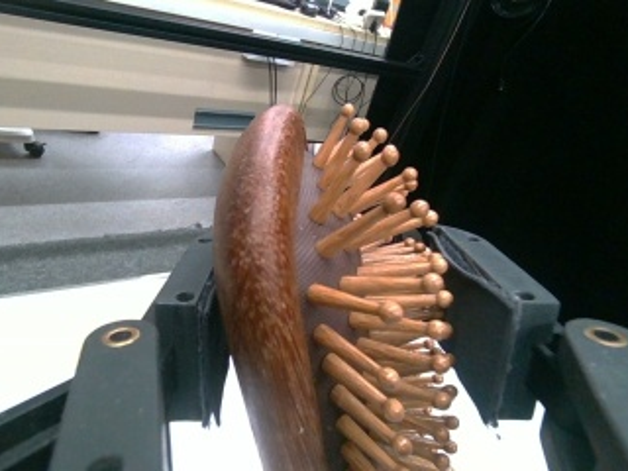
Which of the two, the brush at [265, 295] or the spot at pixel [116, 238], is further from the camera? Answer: the spot at pixel [116, 238]
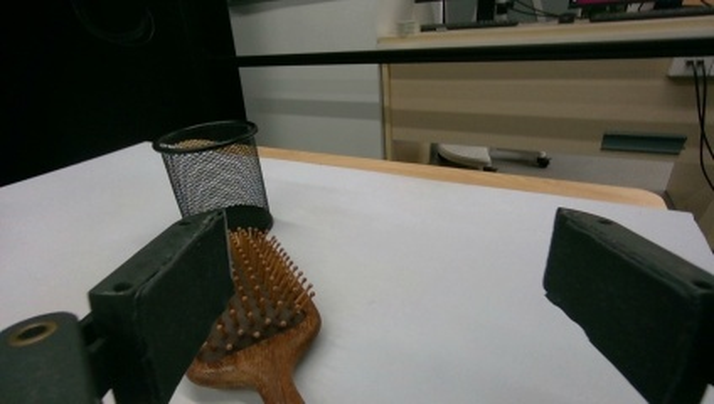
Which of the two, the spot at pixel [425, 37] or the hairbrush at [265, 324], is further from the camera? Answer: the spot at pixel [425, 37]
